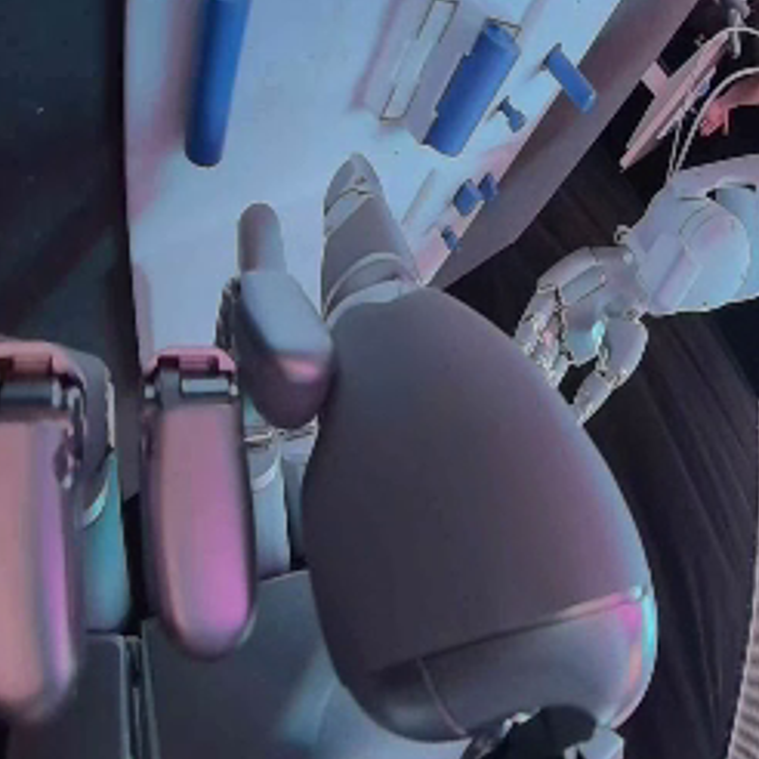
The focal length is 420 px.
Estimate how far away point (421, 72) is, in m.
0.17
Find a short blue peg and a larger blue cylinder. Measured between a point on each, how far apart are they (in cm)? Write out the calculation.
Short blue peg: at (214, 66), depth ≈ 10.4 cm
Larger blue cylinder: at (473, 87), depth ≈ 18.3 cm
Offset in the image plane ≈ 10.2 cm
Depth offset = 18.3 − 10.4 = 7.9 cm
Straight-line distance = √(offset in the image plane² + depth offset²) = √(10.2² + 7.9²) = 12.9 cm
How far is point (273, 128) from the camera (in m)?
0.16
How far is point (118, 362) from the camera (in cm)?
20.4
